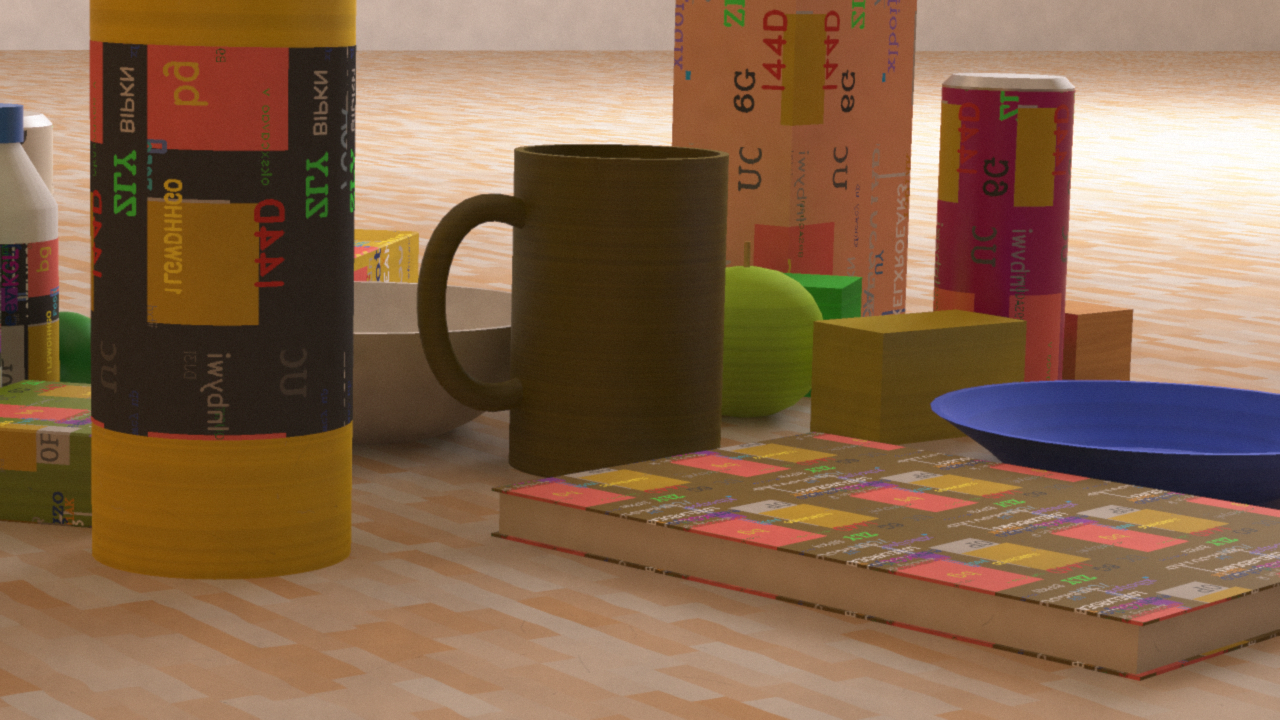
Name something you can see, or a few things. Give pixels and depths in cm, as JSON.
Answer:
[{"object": "block", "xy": [907, 371], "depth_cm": 102.6}, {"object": "mug", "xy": [598, 304], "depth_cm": 93.0}]

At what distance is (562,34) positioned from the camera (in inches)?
208.04

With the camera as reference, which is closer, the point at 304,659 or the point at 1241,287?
the point at 304,659

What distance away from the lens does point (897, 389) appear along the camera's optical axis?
102.4 centimetres

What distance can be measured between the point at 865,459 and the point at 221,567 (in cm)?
23.4

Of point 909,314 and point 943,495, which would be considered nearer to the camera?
point 943,495

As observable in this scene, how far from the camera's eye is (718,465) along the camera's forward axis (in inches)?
35.19

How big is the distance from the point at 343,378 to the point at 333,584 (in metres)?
0.062

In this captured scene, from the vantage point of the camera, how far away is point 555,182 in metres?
0.931

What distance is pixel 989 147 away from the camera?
1.087m

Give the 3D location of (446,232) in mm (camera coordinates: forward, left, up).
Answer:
(934, 65, 43)

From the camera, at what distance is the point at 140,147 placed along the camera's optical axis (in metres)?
0.768

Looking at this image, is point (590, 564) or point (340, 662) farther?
point (590, 564)

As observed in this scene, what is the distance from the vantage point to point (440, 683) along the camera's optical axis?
0.676m

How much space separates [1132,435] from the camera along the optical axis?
1018mm

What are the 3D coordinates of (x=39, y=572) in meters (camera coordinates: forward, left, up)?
(0.785, 0.171, -0.060)

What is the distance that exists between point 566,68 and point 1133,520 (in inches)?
144.18

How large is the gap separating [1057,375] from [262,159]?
1.456 ft
